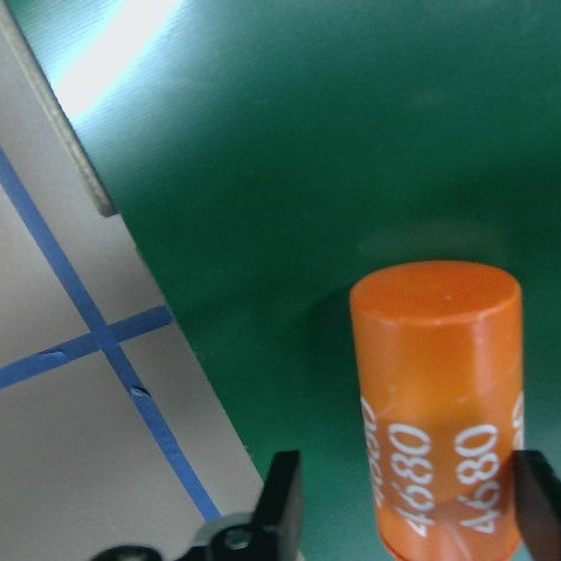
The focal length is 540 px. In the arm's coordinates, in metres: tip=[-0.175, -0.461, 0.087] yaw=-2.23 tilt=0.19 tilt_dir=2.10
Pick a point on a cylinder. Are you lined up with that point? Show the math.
Cylinder: pixel (441, 386)
Going straight down, the gripper lands at: (404, 476)
Gap right in the picture ≈ 0.009 m
Gap up in the picture ≈ 0.039 m
Picture right, in the arm's axes = (cos(yaw), sin(yaw)) = (cos(-2.23), sin(-2.23)) = (-0.612, -0.790)
Picture up, in the arm's axes = (-sin(yaw), cos(yaw)) = (0.790, -0.612)
Move = gap right · picture right + gap up · picture up = 0.009 · (-0.612, -0.790) + 0.039 · (0.790, -0.612) = (0.025, -0.031) m
New position = tip + move = (-0.175, -0.461) + (0.025, -0.031) = (-0.150, -0.492) m
Length of the move = √(0.025² + (-0.031)²) = 0.040 m
Lined up (within 0.02 m)? 0.040 ≥ 0.02, so no
